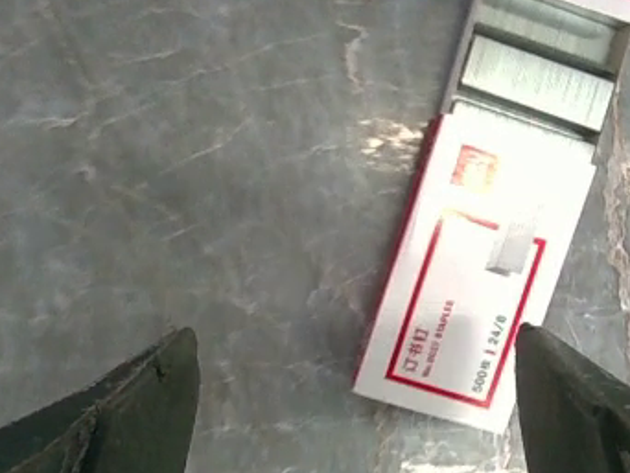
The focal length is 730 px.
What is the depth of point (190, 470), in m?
0.180
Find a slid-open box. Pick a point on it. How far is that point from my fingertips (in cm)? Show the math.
Where the fingertips would meet: at (353, 348), depth ≈ 14.9 cm
Slid-open box: at (507, 170), depth ≈ 17.0 cm
Forward = object depth - fingertip depth = 17.0 - 14.9 = 2.1 cm
Right of the fingertips ≈ 3.6 cm
Down from the fingertips ≈ -3.9 cm
Distance = √(forward² + right² + down²) = √(2.1² + 3.6² + (-3.9)²) = 5.7 cm
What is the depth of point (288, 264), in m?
0.178
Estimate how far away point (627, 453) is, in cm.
8.6
